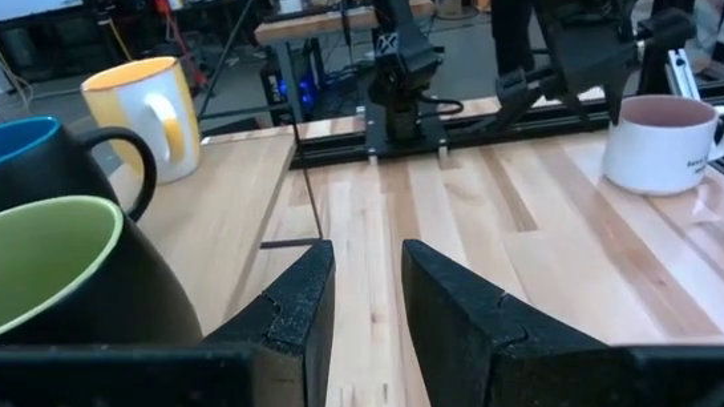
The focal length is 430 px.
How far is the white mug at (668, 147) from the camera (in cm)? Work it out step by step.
Real size: about 13.1 cm
Edges: (608, 134), (720, 158)
Size in pixels = sqrt((720 - 608)^2 + (158 - 134)^2) = 115 px
Distance = focal length * real size / size in pixels = 430 * 13.1 / 115 = 49.0 cm
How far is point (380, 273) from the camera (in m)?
0.474
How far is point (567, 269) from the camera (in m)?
0.427
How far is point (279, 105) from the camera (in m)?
2.524
